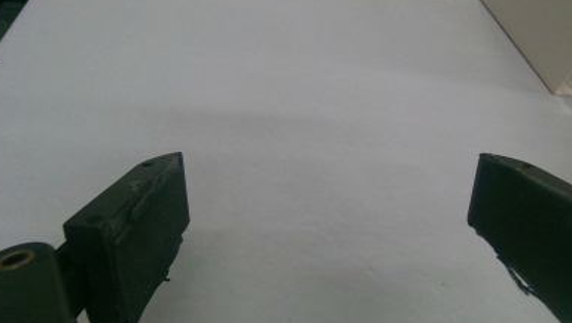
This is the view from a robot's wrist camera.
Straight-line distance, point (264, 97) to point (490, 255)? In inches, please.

4.9

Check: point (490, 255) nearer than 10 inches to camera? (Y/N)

Y.

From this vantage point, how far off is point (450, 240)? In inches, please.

5.3

